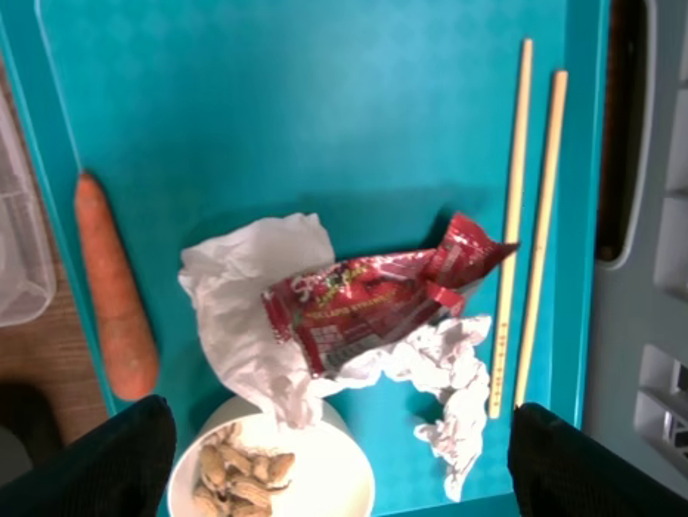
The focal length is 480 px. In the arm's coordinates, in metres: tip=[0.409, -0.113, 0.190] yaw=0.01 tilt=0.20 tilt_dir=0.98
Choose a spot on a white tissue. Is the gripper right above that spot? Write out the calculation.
White tissue: pixel (275, 248)
Going straight down, the gripper lands at: (305, 221)
Offset right in the picture ≈ -0.017 m
Offset up in the picture ≈ -0.015 m
Picture right, in the arm's axes = (cos(yaw), sin(yaw)) = (cos(0.01), sin(0.01)) = (1.000, 0.010)
Picture up, in the arm's axes = (-sin(yaw), cos(yaw)) = (-0.010, 1.000)
Move = offset right * picture right + offset up * picture up = -0.017 * (1.000, 0.010) + (-0.015) * (-0.010, 1.000) = (-0.017, -0.015) m
New position = tip + move = (0.409, -0.113) + (-0.017, -0.015) = (0.392, -0.128) m
Length of the move = sqrt((-0.017)^2 + (-0.015)^2) = 0.023 m
Lined up (within 0.02 m)? 0.023 >= 0.02, so no
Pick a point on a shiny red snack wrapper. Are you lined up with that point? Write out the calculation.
Shiny red snack wrapper: pixel (347, 307)
Going straight down, the gripper lands at: (305, 221)
Offset right in the picture ≈ 0.021 m
Offset up in the picture ≈ -0.043 m
Picture right, in the arm's axes = (cos(yaw), sin(yaw)) = (cos(0.01), sin(0.01)) = (1.000, 0.010)
Picture up, in the arm's axes = (-sin(yaw), cos(yaw)) = (-0.010, 1.000)
Move = offset right * picture right + offset up * picture up = 0.021 * (1.000, 0.010) + (-0.043) * (-0.010, 1.000) = (0.021, -0.043) m
New position = tip + move = (0.409, -0.113) + (0.021, -0.043) = (0.430, -0.156) m
Length of the move = sqrt(0.021^2 + (-0.043)^2) = 0.048 m
Lined up (within 0.02 m)? 0.048 >= 0.02, so no
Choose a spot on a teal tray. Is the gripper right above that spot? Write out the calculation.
Teal tray: pixel (248, 102)
Going straight down, the gripper lands at: (305, 221)
Offset right in the picture ≈ -0.029 m
Offset up in the picture ≈ 0.062 m
Picture right, in the arm's axes = (cos(yaw), sin(yaw)) = (cos(0.01), sin(0.01)) = (1.000, 0.010)
Picture up, in the arm's axes = (-sin(yaw), cos(yaw)) = (-0.010, 1.000)
Move = offset right * picture right + offset up * picture up = -0.029 * (1.000, 0.010) + 0.062 * (-0.010, 1.000) = (-0.030, 0.062) m
New position = tip + move = (0.409, -0.113) + (-0.030, 0.062) = (0.379, -0.051) m
Length of the move = sqrt((-0.030)^2 + 0.062^2) = 0.069 m
Lined up (within 0.02 m)? 0.069 >= 0.02, so no
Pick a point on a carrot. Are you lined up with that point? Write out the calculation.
Carrot: pixel (127, 346)
Going straight down, the gripper lands at: (305, 221)
Offset right in the picture ≈ -0.100 m
Offset up in the picture ≈ -0.065 m
Picture right, in the arm's axes = (cos(yaw), sin(yaw)) = (cos(0.01), sin(0.01)) = (1.000, 0.010)
Picture up, in the arm's axes = (-sin(yaw), cos(yaw)) = (-0.010, 1.000)
Move = offset right * picture right + offset up * picture up = -0.100 * (1.000, 0.010) + (-0.065) * (-0.010, 1.000) = (-0.099, -0.066) m
New position = tip + move = (0.409, -0.113) + (-0.099, -0.066) = (0.310, -0.179) m
Length of the move = sqrt((-0.099)^2 + (-0.066)^2) = 0.119 m
Lined up (within 0.02 m)? 0.119 >= 0.02, so no
